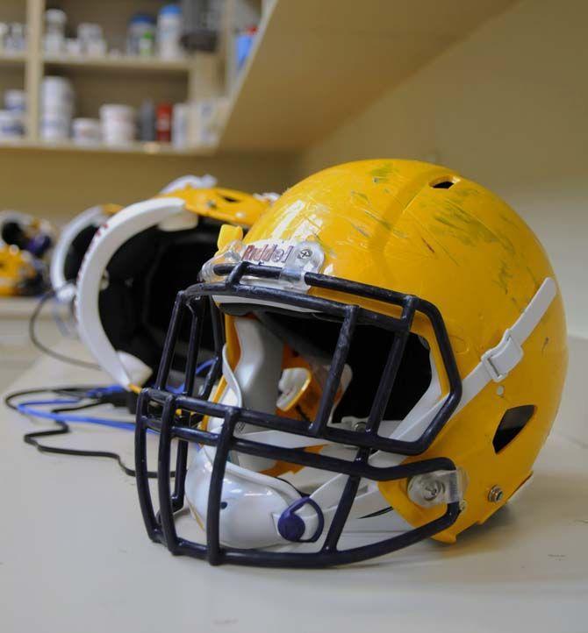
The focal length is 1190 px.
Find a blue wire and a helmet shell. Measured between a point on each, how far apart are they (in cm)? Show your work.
Blue wire: pixel (89, 394), depth ≈ 120.5 cm
Helmet shell: pixel (462, 286), depth ≈ 79.8 cm
Difference in the image plane ≈ 33.6 cm
Depth difference = 120.5 - 79.8 = 40.7 cm
Distance = √(difference in the image plane² + depth difference²) = √(33.6² + 40.7²) = 52.8 cm
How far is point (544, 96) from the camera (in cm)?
106.6
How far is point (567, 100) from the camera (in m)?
1.030
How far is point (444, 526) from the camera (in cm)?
79.1
